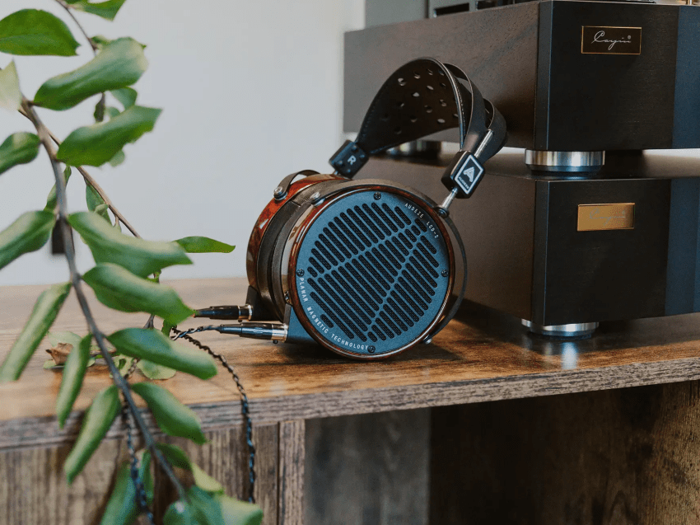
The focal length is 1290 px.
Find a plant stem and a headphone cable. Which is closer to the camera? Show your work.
Plant stem: pixel (72, 261), depth ≈ 66.1 cm
Headphone cable: pixel (239, 386), depth ≈ 73.9 cm
Depths: 66.1 < 73.9
Answer: plant stem
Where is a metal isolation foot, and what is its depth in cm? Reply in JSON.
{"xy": [565, 161], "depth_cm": 86.5}
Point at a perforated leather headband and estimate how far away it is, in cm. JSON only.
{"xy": [424, 114], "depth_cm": 96.3}
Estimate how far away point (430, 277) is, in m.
0.814
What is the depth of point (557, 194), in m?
0.831
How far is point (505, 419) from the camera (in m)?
1.097
